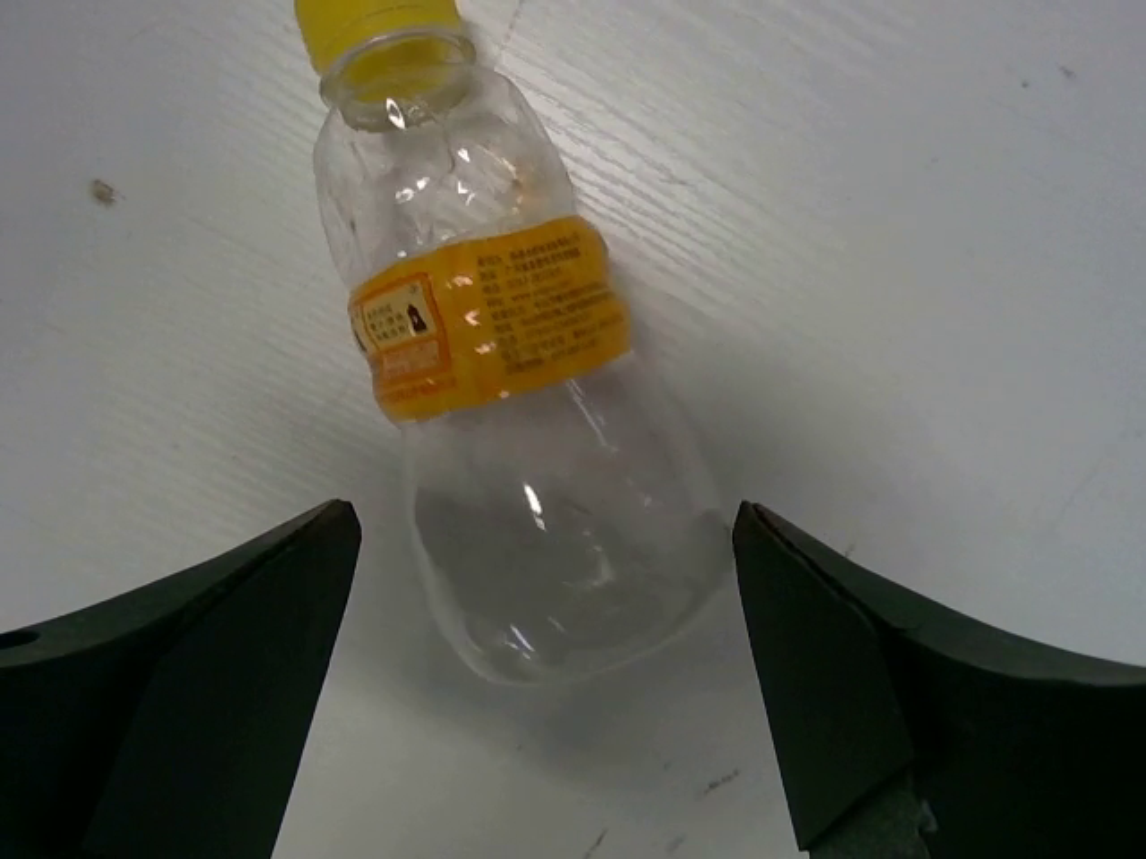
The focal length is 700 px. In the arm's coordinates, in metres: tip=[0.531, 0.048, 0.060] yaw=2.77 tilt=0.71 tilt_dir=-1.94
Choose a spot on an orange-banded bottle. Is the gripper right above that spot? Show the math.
Orange-banded bottle: at (570, 535)
Going straight down, the gripper lands at: (547, 490)
Offset right in the image ≈ 0.006 m
Offset up in the image ≈ -0.012 m
Image right, in the arm's axes = (cos(yaw), sin(yaw)) = (cos(2.77), sin(2.77)) = (-0.932, 0.363)
Image up, in the arm's axes = (-sin(yaw), cos(yaw)) = (-0.363, -0.932)
Move = offset right * image right + offset up * image up = 0.006 * (-0.932, 0.363) + (-0.012) * (-0.363, -0.932) = (-0.001, 0.013) m
Target = tip + move = (0.531, 0.048) + (-0.001, 0.013) = (0.530, 0.061) m
Distance to move = sqrt((-0.001)^2 + 0.013^2) = 0.013 m
Lined up (within 0.02 m)? 0.013 < 0.02, so yes
